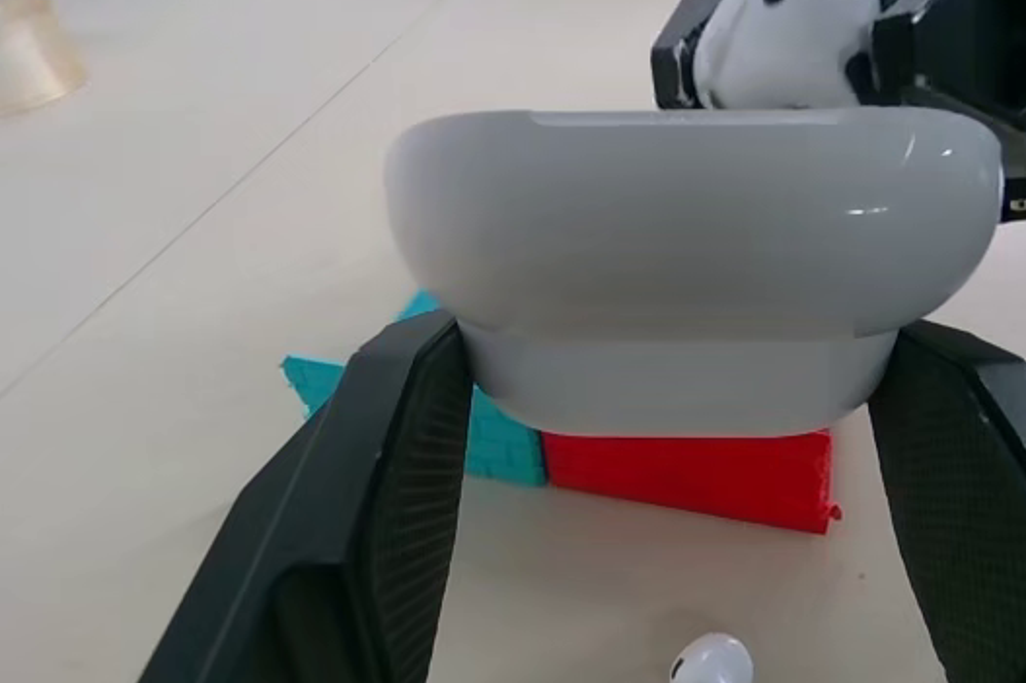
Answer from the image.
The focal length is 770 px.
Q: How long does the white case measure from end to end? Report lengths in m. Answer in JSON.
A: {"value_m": 0.053}
